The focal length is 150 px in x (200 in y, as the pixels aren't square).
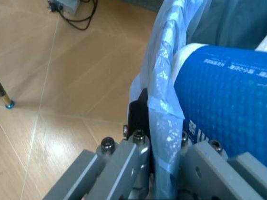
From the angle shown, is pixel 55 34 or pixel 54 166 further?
pixel 55 34

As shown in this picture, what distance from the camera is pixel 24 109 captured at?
30.16 inches

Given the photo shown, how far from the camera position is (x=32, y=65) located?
81.8cm

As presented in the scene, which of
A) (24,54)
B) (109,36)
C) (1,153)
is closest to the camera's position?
(1,153)

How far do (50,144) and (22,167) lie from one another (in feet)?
0.42

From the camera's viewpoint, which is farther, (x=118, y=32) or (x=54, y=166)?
(x=118, y=32)

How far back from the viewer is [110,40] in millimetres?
954

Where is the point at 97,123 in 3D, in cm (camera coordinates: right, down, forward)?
(-18.6, 9.3, 83.0)

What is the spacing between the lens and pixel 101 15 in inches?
38.51

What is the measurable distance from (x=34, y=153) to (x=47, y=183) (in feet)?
0.39

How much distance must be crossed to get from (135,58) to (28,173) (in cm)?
70.1

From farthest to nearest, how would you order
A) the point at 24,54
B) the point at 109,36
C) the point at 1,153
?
1. the point at 109,36
2. the point at 24,54
3. the point at 1,153

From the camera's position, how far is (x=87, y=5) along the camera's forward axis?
38.15 inches

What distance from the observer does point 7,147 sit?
717 mm

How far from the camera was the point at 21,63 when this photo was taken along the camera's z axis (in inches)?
31.82

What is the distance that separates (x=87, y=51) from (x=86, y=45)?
30mm

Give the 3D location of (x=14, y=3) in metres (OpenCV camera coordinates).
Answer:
(-0.656, -0.398, 0.869)

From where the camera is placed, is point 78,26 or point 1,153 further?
point 78,26

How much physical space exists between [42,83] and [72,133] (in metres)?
0.25

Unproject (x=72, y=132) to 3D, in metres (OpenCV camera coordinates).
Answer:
(-0.304, 0.122, 0.792)

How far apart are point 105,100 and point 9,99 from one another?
17.13 inches

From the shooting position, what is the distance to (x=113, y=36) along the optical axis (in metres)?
0.96

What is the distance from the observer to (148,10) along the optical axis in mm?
1074
